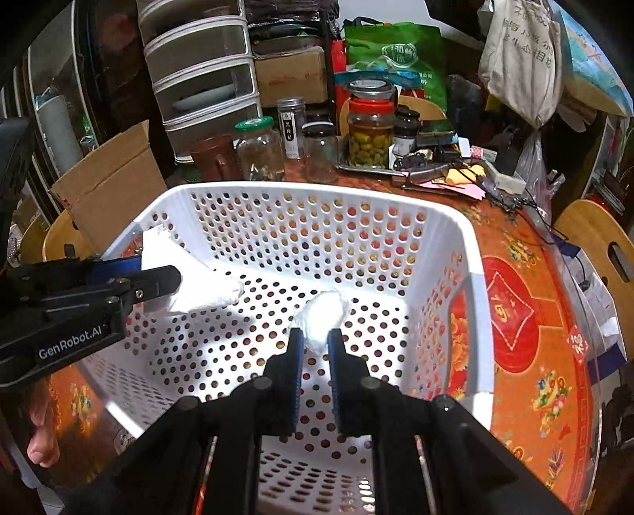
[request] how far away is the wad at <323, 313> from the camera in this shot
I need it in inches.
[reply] 4.9
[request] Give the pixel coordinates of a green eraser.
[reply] not in the image
